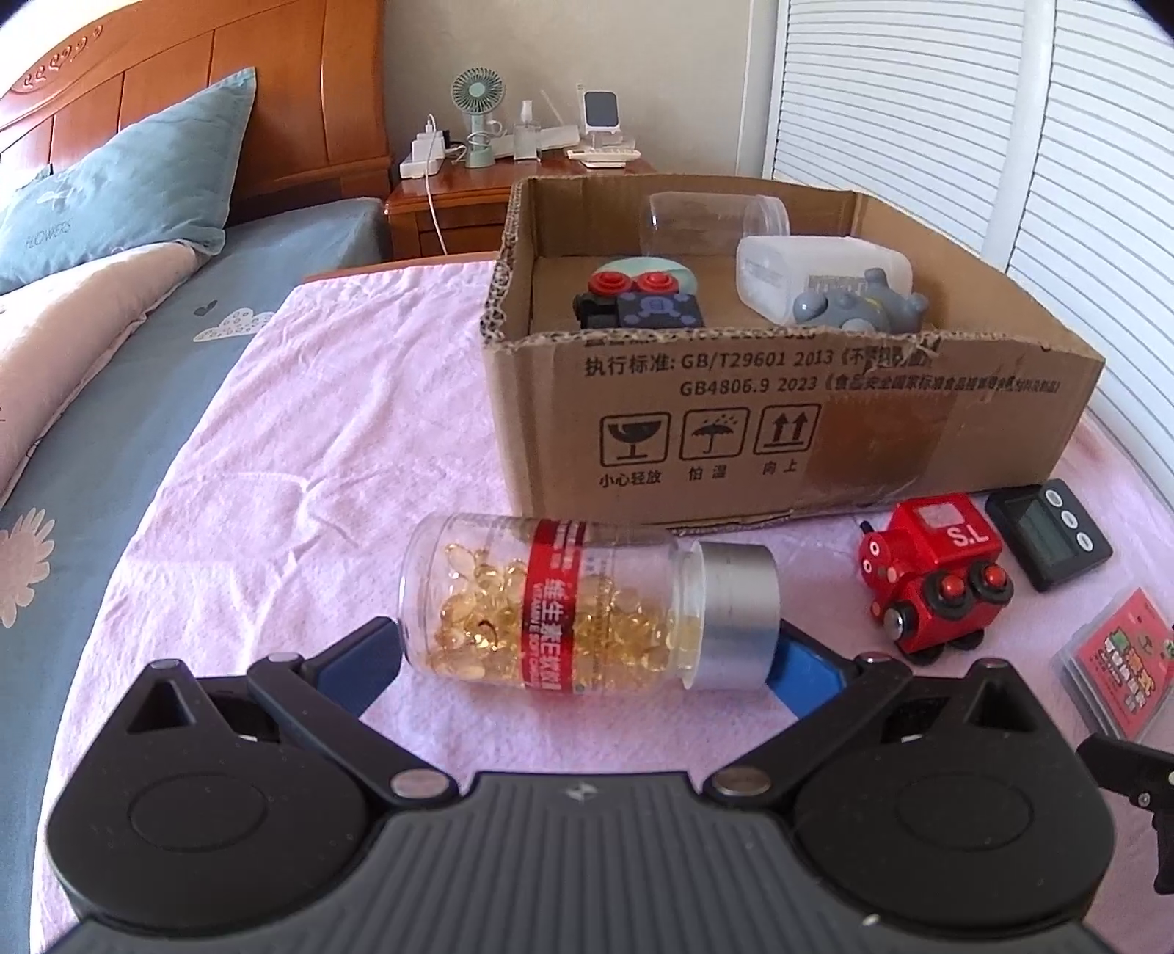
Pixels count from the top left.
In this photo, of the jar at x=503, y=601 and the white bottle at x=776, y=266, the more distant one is the white bottle.
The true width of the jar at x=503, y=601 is 0.042 meters.
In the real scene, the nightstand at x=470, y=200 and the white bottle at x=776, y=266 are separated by 0.681 meters, point to point.
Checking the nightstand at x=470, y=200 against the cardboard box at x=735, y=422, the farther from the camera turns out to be the nightstand.
